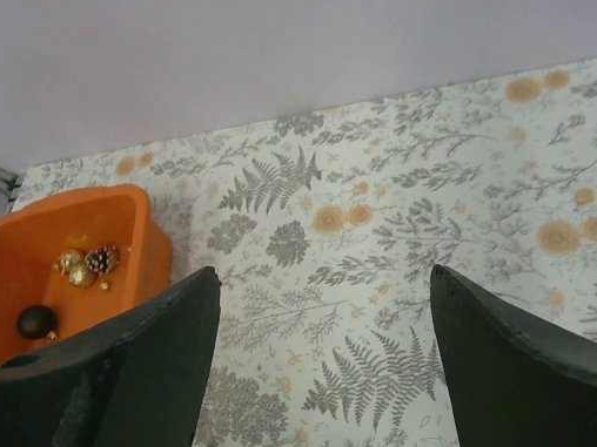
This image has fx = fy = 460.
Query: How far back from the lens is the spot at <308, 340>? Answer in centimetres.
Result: 52.3 centimeters
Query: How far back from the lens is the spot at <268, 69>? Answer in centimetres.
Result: 60.8 centimeters
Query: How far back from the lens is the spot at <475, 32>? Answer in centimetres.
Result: 52.3 centimeters
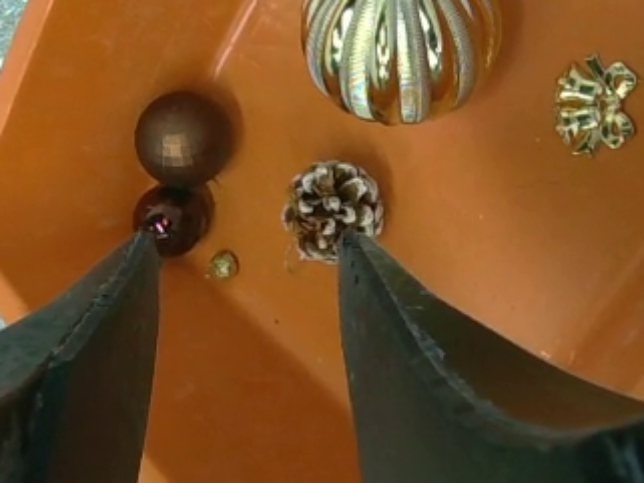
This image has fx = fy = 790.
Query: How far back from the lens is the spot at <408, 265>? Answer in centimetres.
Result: 35.7 centimeters
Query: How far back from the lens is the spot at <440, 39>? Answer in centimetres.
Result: 27.5 centimeters
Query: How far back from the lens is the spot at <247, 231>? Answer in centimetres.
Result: 39.9 centimeters
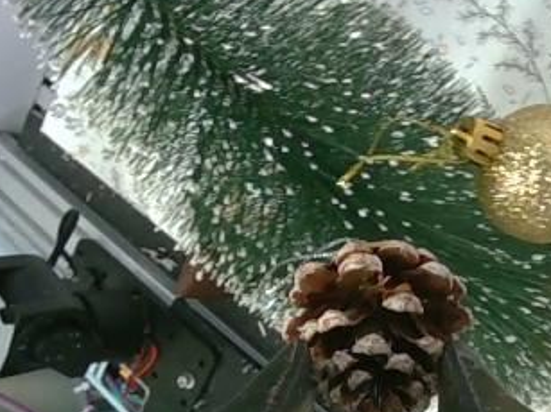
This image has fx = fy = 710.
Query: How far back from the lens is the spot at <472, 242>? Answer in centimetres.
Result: 20.2 centimeters
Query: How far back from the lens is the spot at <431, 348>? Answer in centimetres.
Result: 13.1 centimeters
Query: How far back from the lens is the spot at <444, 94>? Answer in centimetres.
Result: 18.6 centimeters
